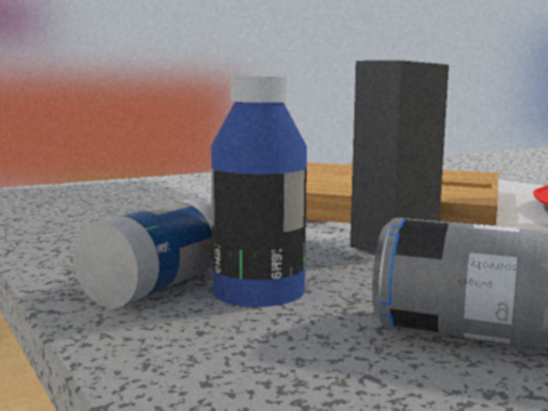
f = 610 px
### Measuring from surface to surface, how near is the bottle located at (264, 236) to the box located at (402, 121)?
Approx. 0.078 meters

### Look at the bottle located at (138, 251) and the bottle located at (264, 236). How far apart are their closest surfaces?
Approx. 0.005 meters

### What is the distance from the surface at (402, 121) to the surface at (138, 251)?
Approx. 0.191 meters

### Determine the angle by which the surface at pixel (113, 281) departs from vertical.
Approx. 0 deg

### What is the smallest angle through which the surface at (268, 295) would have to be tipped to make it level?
Approx. 90 deg

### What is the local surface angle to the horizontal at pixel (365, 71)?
Approx. 90 deg

